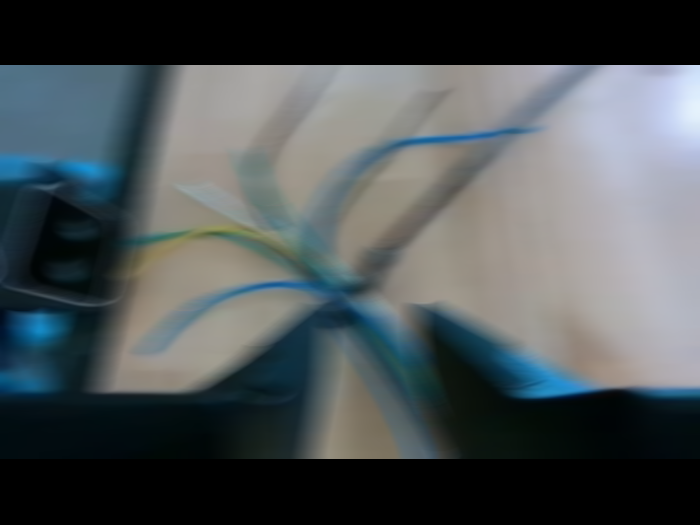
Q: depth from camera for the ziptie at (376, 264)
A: Around 16.5 cm.
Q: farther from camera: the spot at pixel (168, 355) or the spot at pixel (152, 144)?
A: The spot at pixel (152, 144).
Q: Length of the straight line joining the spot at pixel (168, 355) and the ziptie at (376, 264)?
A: Around 10.3 cm.
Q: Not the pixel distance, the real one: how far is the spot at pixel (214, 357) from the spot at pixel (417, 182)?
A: Around 12.7 cm.
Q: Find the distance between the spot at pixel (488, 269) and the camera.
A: Around 16.3 cm.
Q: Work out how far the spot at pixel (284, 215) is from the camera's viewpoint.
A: Around 17.8 cm.
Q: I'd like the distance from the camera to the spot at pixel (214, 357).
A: Around 15.8 cm.
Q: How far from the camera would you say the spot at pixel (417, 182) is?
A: Around 17.9 cm.
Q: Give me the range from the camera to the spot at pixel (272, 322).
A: Around 16.1 cm.
